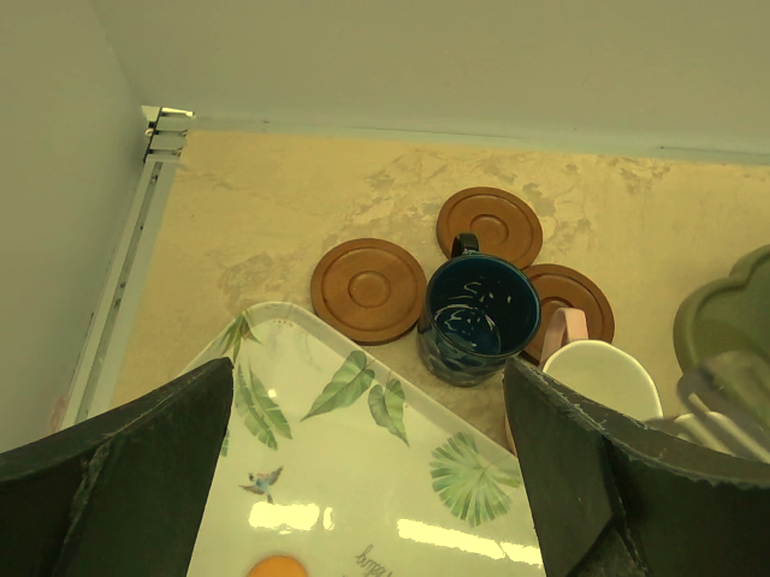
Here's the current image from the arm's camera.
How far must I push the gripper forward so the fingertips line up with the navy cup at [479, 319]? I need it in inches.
7.1 inches

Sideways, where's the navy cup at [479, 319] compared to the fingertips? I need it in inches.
right: 3.4 inches

